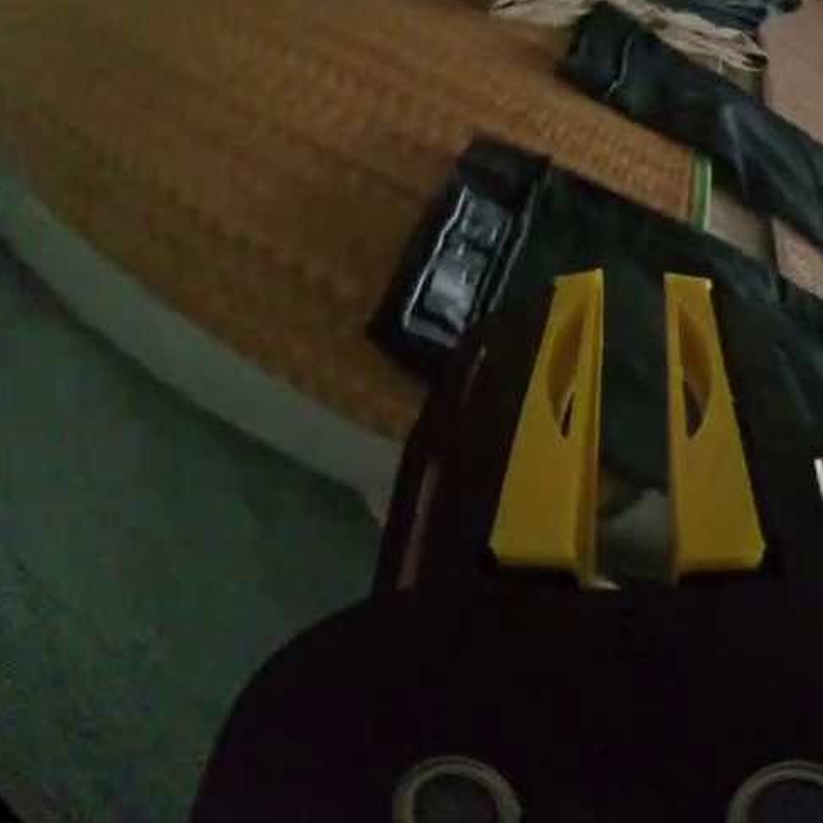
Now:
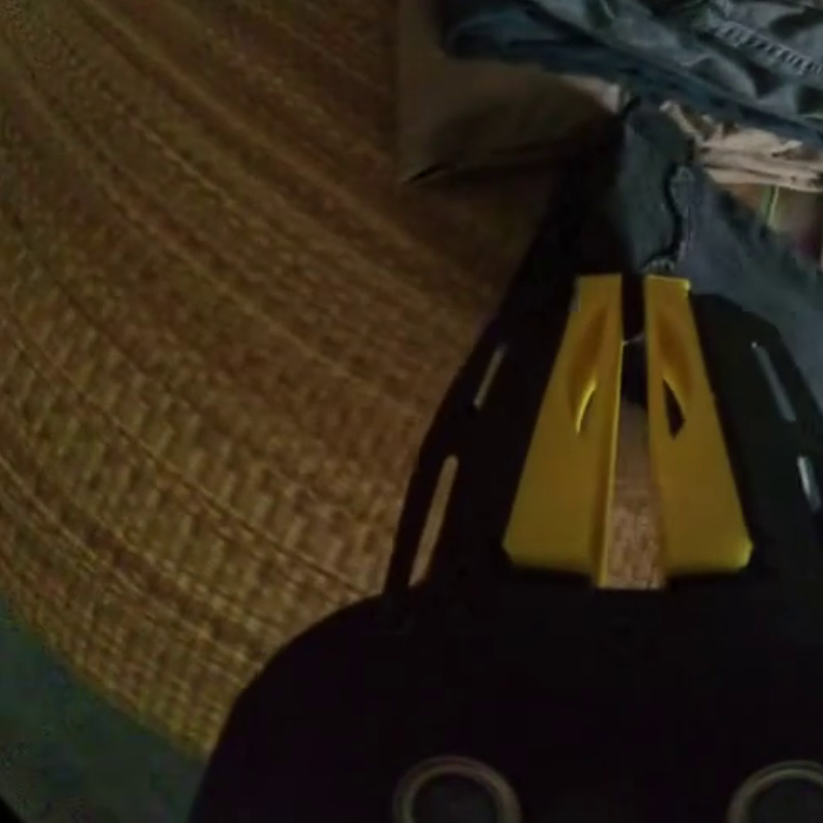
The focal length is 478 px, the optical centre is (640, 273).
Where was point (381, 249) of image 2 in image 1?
[474, 41]
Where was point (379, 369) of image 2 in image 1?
[479, 82]
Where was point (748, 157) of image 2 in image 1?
[692, 33]
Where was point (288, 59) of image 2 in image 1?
out of view
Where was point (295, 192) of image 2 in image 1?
[418, 16]
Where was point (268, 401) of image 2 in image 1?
[410, 85]
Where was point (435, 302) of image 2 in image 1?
[509, 64]
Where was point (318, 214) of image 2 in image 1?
[434, 25]
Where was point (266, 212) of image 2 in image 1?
[402, 21]
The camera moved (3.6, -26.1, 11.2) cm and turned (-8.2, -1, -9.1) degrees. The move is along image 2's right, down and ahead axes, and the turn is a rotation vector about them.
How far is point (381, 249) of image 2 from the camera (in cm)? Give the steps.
Match in image 1: (474, 41)
Lens distortion: too large to triangulate
Depth ≈ 23.1 cm
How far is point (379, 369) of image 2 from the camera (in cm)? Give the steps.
Match in image 1: (479, 82)
Lens distortion: too large to triangulate
Depth ≈ 21.0 cm
